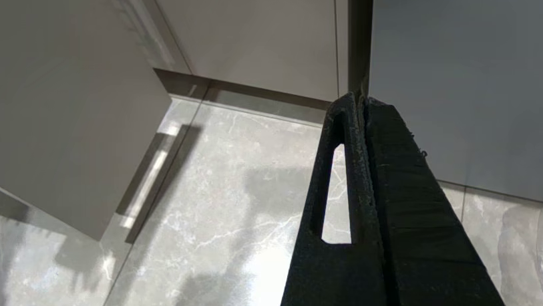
**Question:** Checking: how far is the point at column 419, row 7 from my camera right now? Give it in cm. Leave out the unit.
**Answer:** 44

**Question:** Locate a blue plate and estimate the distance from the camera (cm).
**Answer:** not visible

**Question:** Where in the image do you see the floor, and how far from the camera (in cm)?
**Answer:** column 218, row 220, 84 centimetres

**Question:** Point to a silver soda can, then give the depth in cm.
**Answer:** not found

